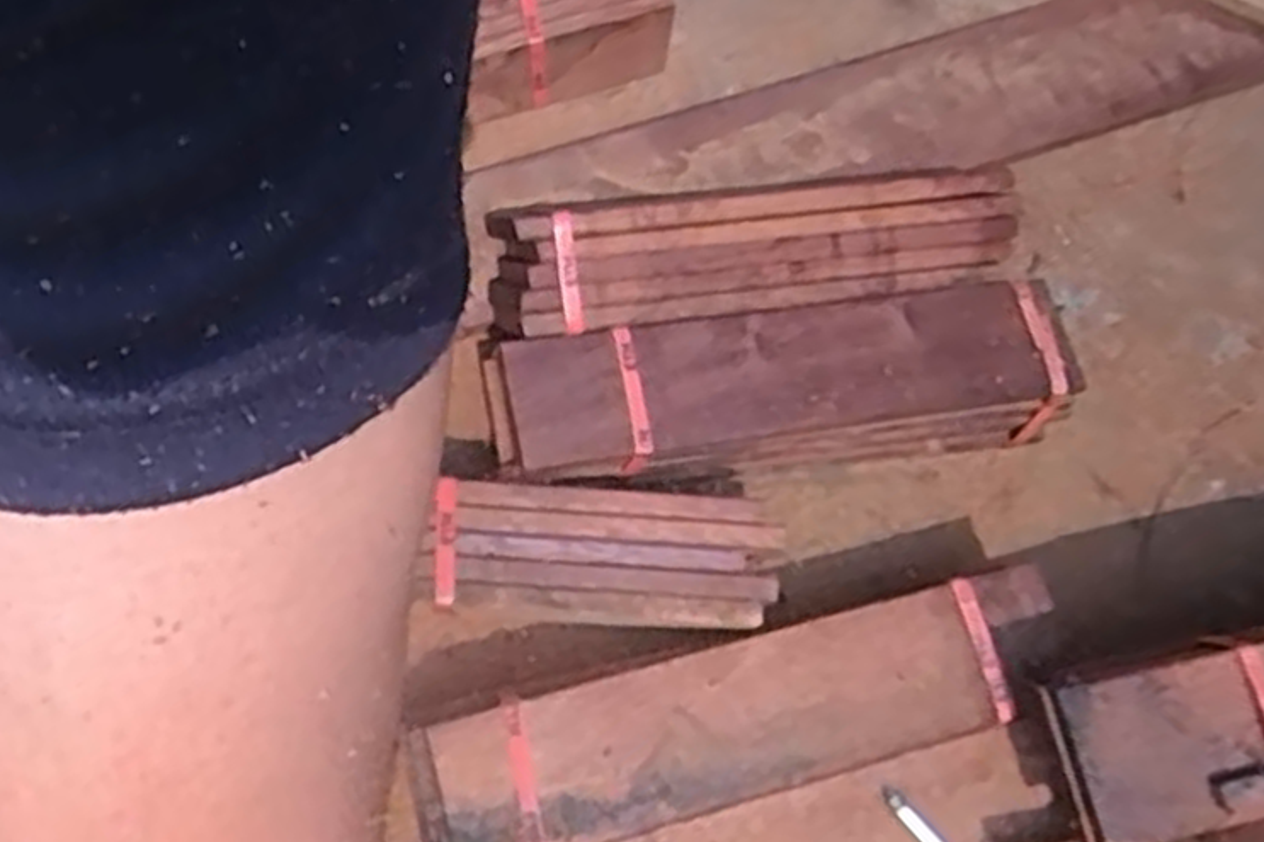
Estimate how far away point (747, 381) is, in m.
0.597
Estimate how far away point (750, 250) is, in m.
0.611
